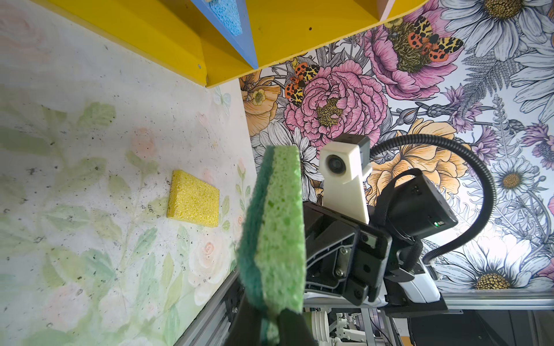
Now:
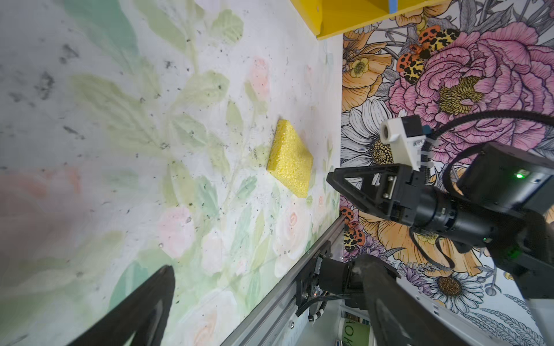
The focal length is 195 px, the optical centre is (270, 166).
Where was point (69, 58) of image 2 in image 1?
out of view
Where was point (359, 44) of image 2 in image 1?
[254, 78]
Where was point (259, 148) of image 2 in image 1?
[154, 202]
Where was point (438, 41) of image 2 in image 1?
[307, 73]
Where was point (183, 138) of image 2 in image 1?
[61, 225]
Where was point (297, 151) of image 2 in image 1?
[198, 191]
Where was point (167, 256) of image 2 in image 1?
[59, 332]
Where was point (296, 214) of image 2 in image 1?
[211, 242]
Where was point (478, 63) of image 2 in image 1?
[335, 88]
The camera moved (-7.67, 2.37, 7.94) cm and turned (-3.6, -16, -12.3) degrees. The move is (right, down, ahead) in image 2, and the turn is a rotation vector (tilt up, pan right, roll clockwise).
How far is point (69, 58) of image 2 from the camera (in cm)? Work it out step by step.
Match in image 1: out of view, so can't triangulate
Depth: about 10.3 cm
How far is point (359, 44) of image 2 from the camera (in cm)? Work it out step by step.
Match in image 1: (254, 78)
Lens distortion: small, but non-square pixels can throw off triangulation
Depth: about 66.4 cm
